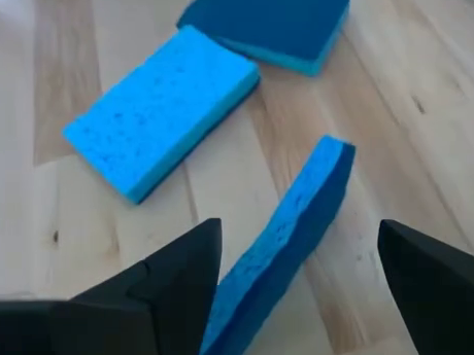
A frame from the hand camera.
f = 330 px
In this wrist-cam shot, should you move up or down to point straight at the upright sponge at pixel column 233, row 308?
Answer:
Down.
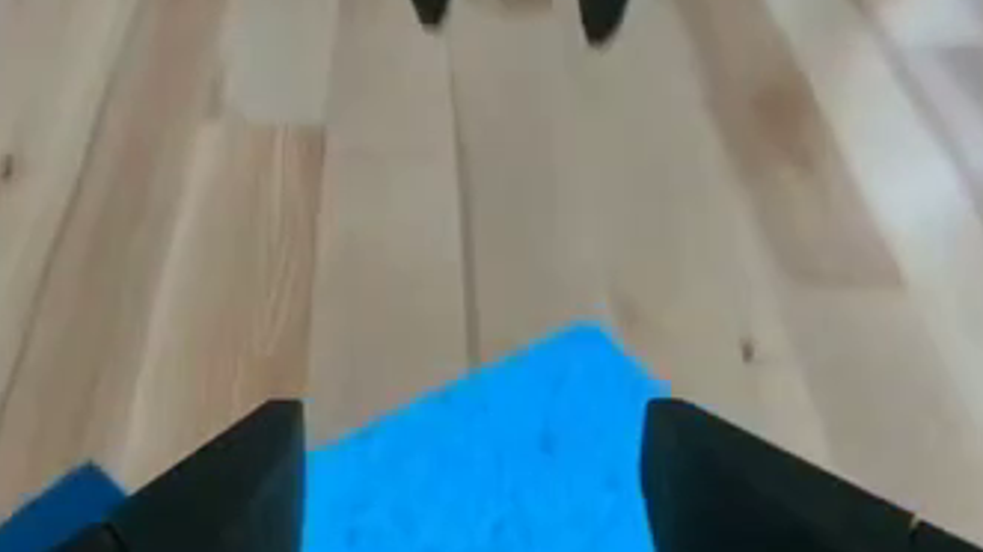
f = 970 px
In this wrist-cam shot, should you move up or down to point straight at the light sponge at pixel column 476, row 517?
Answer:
Down.
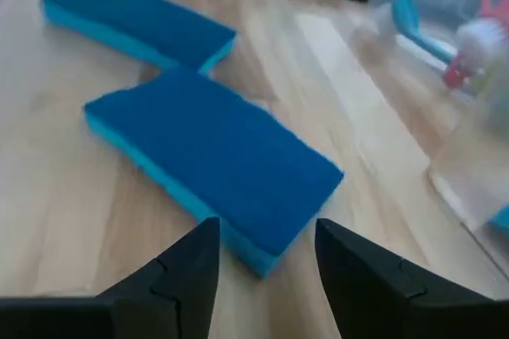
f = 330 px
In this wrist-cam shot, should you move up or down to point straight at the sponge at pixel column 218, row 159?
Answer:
Up.
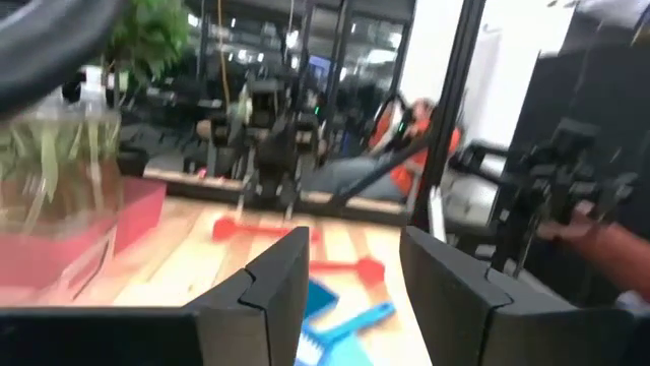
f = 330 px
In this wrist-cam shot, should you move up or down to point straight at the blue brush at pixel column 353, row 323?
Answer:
Down.
